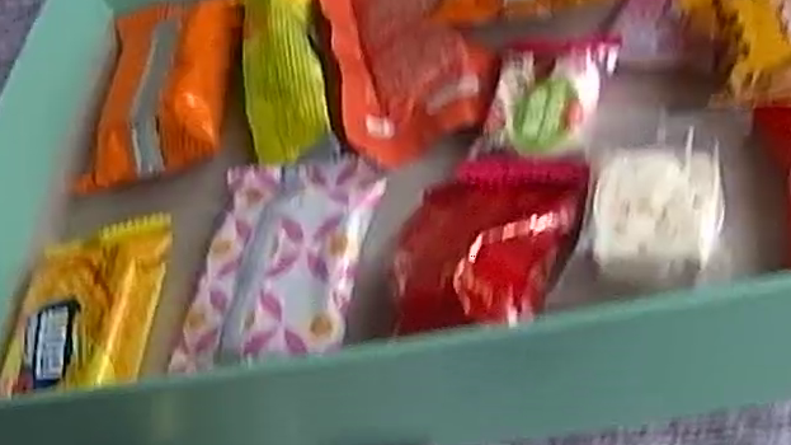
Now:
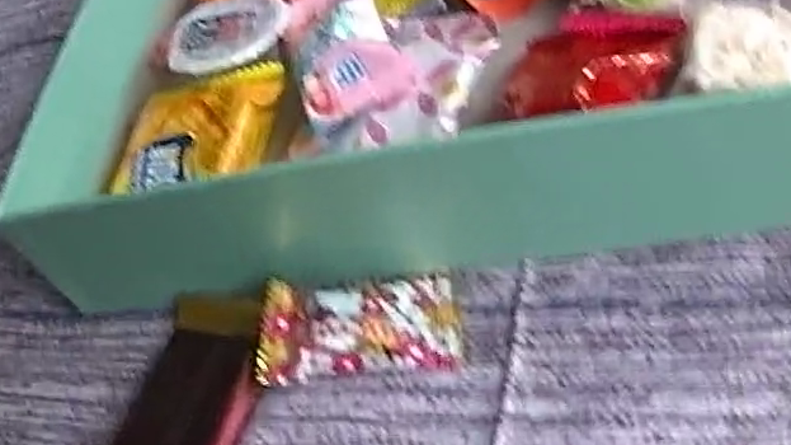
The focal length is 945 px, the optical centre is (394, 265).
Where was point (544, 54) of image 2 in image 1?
[439, 207]
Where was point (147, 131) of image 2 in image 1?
[39, 294]
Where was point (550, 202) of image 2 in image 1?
[425, 410]
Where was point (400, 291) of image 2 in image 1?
out of view
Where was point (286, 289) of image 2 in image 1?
out of view
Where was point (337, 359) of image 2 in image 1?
out of view
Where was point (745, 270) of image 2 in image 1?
out of view
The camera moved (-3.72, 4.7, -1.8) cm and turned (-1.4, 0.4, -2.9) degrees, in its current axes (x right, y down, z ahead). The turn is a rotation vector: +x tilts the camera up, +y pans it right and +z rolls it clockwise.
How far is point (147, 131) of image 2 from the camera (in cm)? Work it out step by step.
In image 1: (39, 294)
Lens distortion: too large to triangulate
Depth by eye: about 33.2 cm
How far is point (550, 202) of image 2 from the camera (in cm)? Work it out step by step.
In image 1: (425, 410)
Lens distortion: small
With the camera's turn undone = (425, 410) rotated by (1.4, -0.4, 2.9) degrees = (412, 388)
Shift in y = 388 - 202 = 186 px
Pixels from centre = 388 - 265 = 123 px
Depth = (focal length * move down - pixels from centre * move ahead) / shift = (945 * 4.7 - 123 * (-1.8)) / 186 = (4441.5 - (-221.4)) / 186 = 4662.9 / 186 = 25.1 cm
